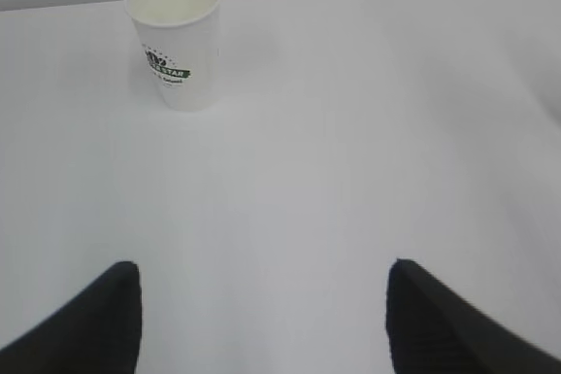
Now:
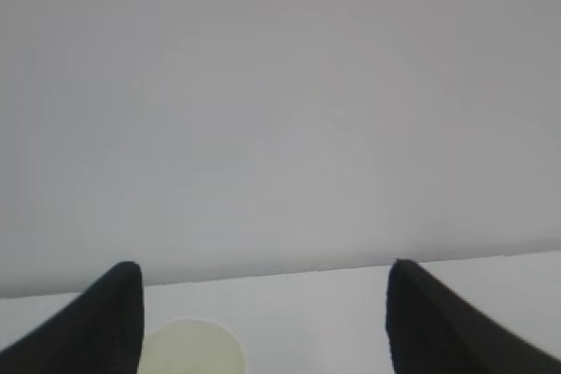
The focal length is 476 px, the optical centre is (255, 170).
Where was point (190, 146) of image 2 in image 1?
out of view
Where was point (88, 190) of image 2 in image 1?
out of view
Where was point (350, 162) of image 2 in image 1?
out of view
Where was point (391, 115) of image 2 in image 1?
out of view
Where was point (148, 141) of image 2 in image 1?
out of view
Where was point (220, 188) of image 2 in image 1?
out of view
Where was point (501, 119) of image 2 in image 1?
out of view
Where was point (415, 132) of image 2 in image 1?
out of view
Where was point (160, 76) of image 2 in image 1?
out of view
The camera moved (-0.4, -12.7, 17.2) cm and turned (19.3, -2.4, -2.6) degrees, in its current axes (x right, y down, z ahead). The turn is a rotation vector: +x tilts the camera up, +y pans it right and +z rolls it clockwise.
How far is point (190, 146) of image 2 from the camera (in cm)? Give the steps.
Match in image 1: out of view, so can't triangulate
Depth ≈ 42.3 cm
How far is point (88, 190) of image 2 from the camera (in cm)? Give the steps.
Match in image 1: out of view, so can't triangulate
Depth ≈ 44.6 cm
